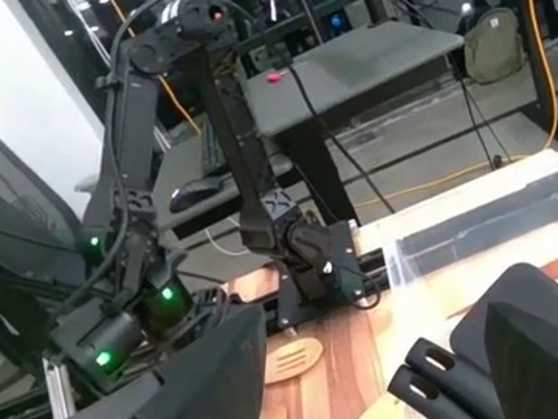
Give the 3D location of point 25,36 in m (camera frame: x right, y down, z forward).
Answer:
(-1.455, -0.996, 3.124)

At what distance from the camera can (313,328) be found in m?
0.679

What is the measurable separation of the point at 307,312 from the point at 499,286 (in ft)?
1.292

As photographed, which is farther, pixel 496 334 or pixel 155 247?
pixel 155 247

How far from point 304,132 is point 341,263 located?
1.326 ft

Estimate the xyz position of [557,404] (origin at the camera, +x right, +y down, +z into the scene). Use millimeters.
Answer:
(43, 30, 72)

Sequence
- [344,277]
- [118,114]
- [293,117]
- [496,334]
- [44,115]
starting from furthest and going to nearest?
1. [44,115]
2. [293,117]
3. [344,277]
4. [118,114]
5. [496,334]

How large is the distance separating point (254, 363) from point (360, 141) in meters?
3.616

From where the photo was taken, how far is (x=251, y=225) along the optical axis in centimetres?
63.4

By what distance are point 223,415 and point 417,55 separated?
1163mm

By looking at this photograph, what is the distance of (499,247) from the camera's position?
2.094ft

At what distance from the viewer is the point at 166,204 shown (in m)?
1.235

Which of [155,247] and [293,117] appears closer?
[155,247]

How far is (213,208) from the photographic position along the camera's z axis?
114.5 centimetres

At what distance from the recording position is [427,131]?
3.250 m

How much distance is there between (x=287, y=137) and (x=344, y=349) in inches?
21.32

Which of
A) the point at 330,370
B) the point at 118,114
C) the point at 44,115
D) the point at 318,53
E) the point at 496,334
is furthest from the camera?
the point at 44,115

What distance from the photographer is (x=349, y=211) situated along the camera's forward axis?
1.077 metres

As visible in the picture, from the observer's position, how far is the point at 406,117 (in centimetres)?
364.2

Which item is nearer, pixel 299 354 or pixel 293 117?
pixel 299 354

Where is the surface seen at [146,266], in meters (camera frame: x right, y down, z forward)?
(-0.127, 0.056, 0.501)

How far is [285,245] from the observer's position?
2.096 ft

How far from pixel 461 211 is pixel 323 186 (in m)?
0.428
